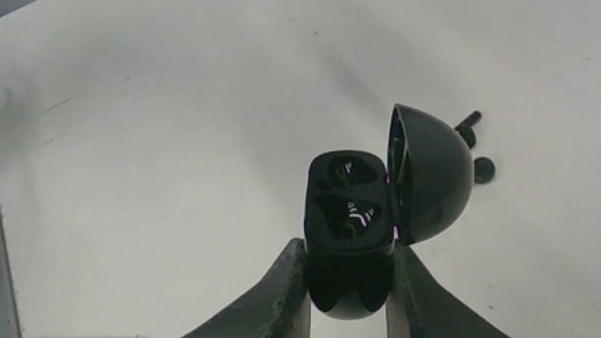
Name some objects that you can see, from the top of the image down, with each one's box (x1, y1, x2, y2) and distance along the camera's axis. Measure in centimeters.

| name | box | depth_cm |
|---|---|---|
| black dome-shaped cup | [387, 105, 474, 245] | 11.2 |
| small black plastic part | [455, 110, 482, 150] | 33.5 |
| small black plastic part | [474, 157, 496, 184] | 31.3 |

